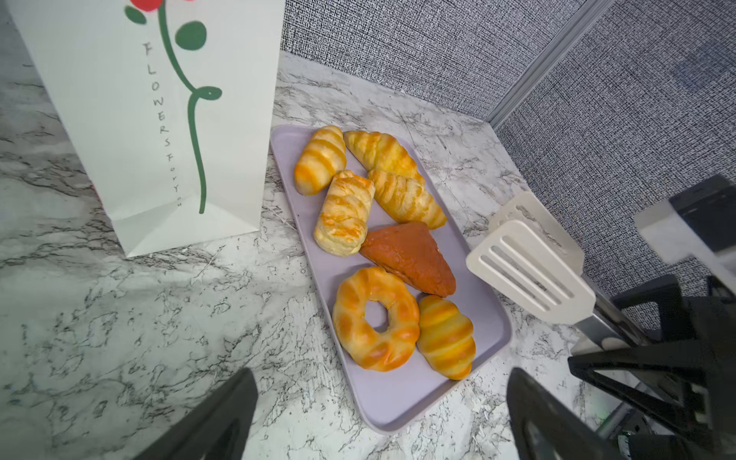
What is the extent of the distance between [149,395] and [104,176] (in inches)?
5.79

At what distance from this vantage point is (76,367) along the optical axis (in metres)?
0.179

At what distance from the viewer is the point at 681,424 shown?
16.7 centimetres

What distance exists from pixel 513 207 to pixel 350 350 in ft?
0.674

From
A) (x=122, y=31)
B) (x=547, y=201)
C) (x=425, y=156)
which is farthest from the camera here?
(x=547, y=201)

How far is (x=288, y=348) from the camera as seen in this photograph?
24.5 centimetres

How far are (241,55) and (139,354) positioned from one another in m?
0.217

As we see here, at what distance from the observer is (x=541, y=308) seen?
199mm

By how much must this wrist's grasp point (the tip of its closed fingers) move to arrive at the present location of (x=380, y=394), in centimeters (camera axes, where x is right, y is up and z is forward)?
(0.1, -10.0, 16.8)

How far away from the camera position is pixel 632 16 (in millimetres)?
586

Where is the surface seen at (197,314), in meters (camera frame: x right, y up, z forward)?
(-0.159, -0.065, 0.225)

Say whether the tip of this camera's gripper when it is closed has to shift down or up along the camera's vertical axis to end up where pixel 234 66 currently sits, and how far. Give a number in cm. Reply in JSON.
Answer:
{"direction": "up", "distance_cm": 15.1}

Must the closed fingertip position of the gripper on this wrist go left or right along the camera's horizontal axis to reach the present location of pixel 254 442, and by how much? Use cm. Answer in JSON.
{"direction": "left", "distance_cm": 9.8}

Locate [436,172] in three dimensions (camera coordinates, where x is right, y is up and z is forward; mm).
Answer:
(116, 119, 523)

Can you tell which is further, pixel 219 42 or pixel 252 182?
pixel 252 182

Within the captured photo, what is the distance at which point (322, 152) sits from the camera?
13.50 inches

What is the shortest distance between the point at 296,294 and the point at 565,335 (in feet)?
1.535

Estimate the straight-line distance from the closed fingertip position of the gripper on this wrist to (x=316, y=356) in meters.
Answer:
0.181

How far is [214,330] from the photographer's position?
225 millimetres

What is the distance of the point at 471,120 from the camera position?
753mm

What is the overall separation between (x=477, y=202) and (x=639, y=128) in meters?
0.413

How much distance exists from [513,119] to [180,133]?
896mm

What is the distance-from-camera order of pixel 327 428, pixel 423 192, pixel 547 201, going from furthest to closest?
1. pixel 547 201
2. pixel 423 192
3. pixel 327 428

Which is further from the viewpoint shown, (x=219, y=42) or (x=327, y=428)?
(x=327, y=428)

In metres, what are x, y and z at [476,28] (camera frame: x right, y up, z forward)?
(0.229, 0.458, 0.607)

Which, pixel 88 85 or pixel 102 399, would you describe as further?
pixel 102 399

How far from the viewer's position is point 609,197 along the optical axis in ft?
2.056
